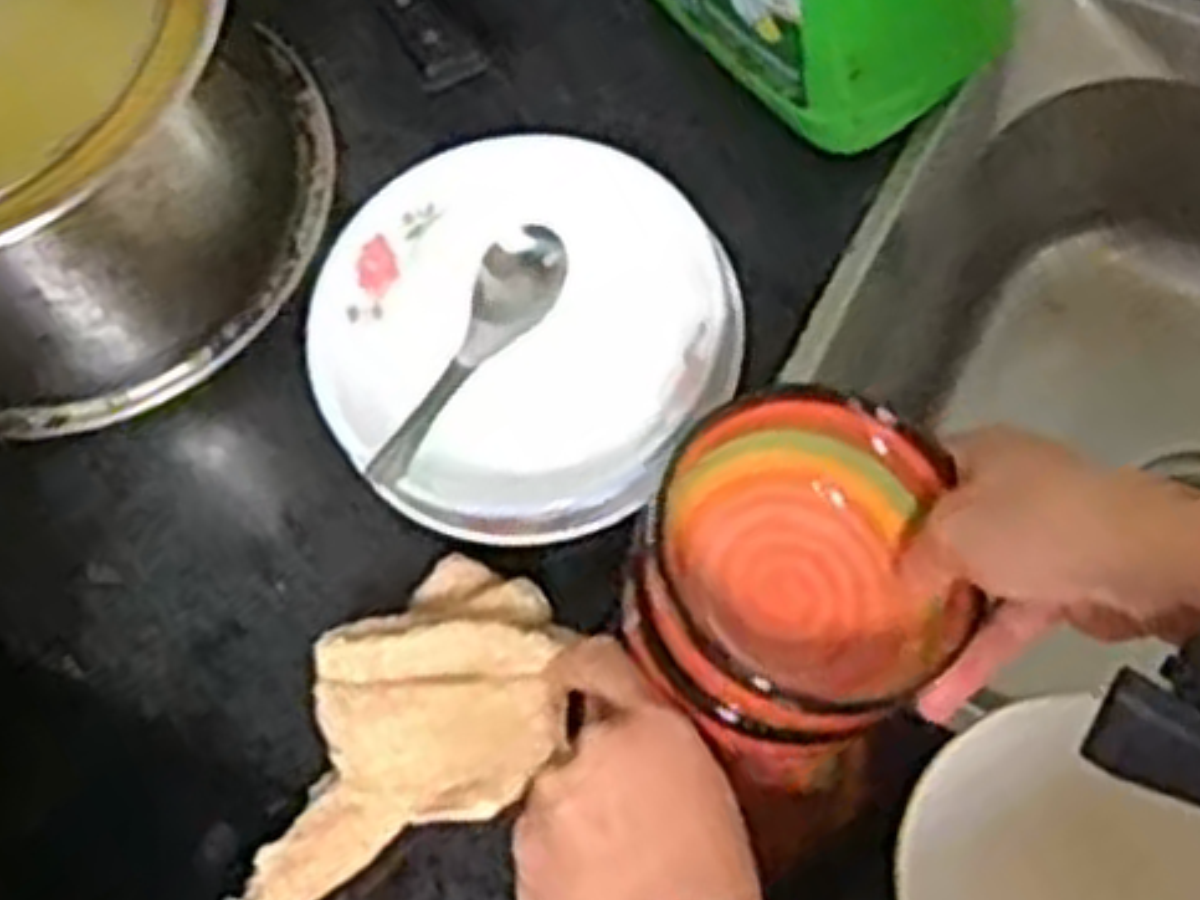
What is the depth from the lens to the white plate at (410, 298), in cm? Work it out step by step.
Opposite edges: (304, 339), (744, 339)
Physical size parallel to the image plane ≈ 19.2 cm
Apparent size = 744 − 304 = 440 px
Focal length ≈ 1680 px
Depth = focal length × physical size / apparent size = 1680 × 19.2 / 440 = 73.3 cm
